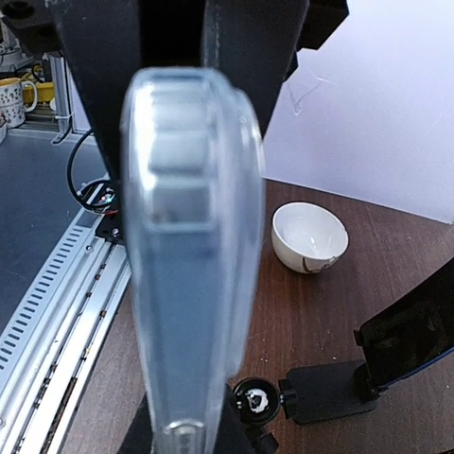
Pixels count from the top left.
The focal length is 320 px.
which way does the dark phone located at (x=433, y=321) need to move to get to the white bowl located at (x=309, y=235)? left or right?
left
If the gripper picked up the dark phone, would it bring it closer to the camera or farther from the camera to place it at the white bowl located at (x=309, y=235)?
farther
